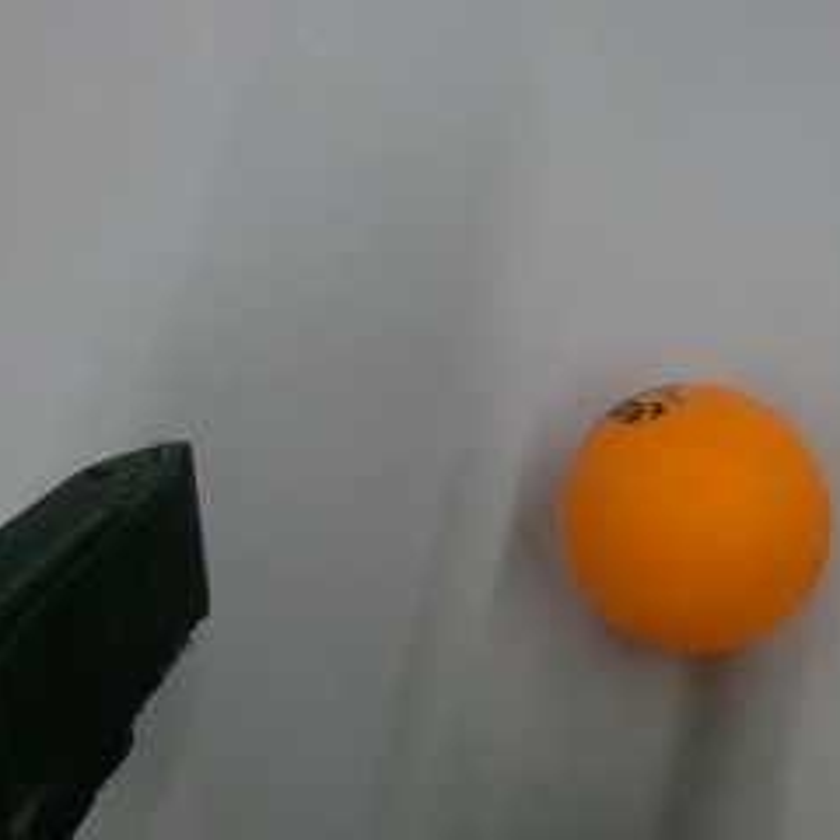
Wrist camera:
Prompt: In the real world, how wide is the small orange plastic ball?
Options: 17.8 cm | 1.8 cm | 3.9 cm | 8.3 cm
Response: 3.9 cm

